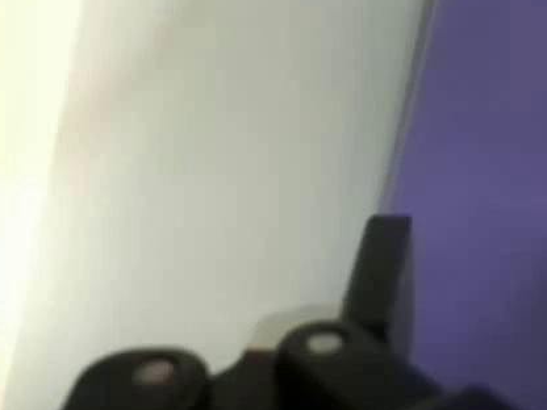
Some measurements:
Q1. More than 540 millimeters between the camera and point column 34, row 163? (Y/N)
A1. N.

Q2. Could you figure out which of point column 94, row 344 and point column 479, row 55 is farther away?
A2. Point column 94, row 344.

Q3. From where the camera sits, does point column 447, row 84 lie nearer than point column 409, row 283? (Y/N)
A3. N.

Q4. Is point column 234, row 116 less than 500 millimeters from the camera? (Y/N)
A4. Y.

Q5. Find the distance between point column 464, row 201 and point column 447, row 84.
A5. 30 millimeters.

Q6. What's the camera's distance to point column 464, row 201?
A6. 237 millimeters.

